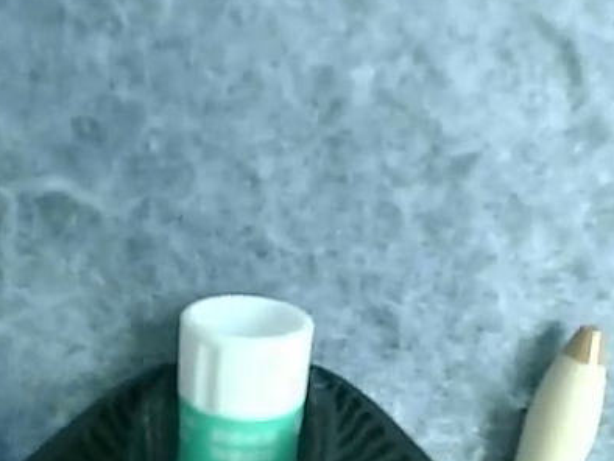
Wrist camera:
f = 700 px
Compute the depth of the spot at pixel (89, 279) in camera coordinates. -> Somewhere near 11.0 centimeters.
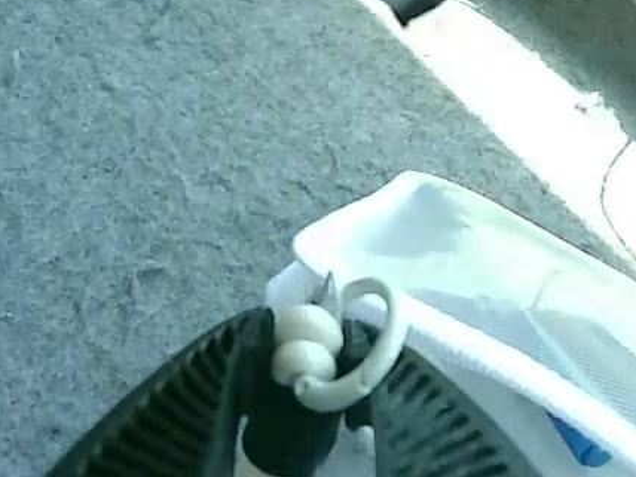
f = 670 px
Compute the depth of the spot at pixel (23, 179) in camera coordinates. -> Somewhere near 29.0 centimeters.
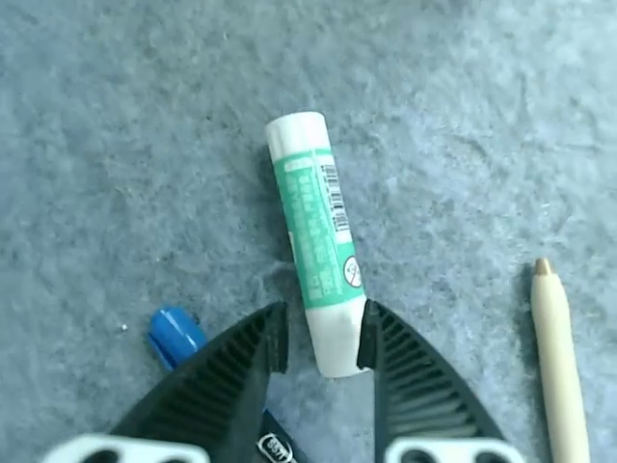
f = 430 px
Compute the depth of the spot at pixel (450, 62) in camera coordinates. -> Somewhere near 15.5 centimeters.
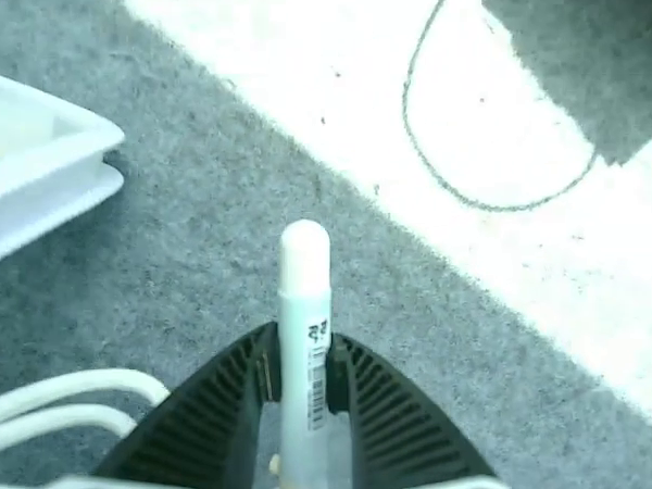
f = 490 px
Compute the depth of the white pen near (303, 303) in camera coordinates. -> Somewhere near 11.4 centimeters.
